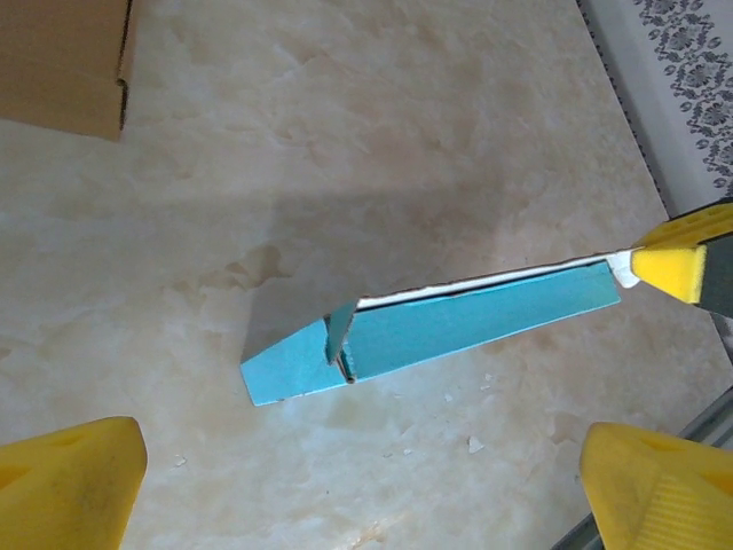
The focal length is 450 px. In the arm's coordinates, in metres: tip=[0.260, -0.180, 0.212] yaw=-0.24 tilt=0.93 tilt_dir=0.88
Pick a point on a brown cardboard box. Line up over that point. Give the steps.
Brown cardboard box: at (64, 48)
Where the gripper would land: (183, 442)
Gap right in the image ~ -0.096 m
Gap up in the image ~ 0.191 m
Image right, in the arm's axes = (cos(yaw), sin(yaw)) = (cos(-0.24), sin(-0.24)) = (0.971, -0.238)
Image up, in the arm's axes = (-sin(yaw), cos(yaw)) = (0.238, 0.971)
Move = gap right * image right + gap up * image up = -0.096 * (0.971, -0.238) + 0.191 * (0.238, 0.971) = (-0.048, 0.208) m
Target = tip + move = (0.260, -0.180) + (-0.048, 0.208) = (0.212, 0.028) m
Distance to move = sqrt((-0.048)**2 + 0.208**2) = 0.213 m
Lined up already (within 0.02 m)? 0.213 >= 0.02, so no
